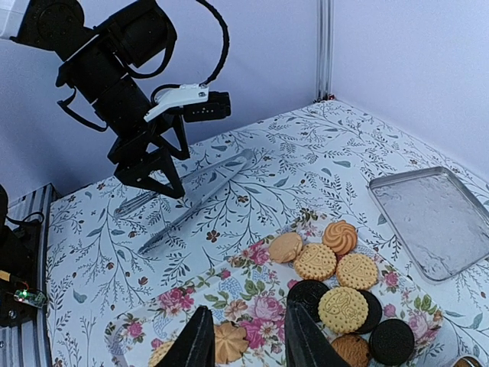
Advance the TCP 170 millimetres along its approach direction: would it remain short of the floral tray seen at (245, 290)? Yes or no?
no
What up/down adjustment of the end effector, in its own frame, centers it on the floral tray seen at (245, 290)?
down 126 millimetres
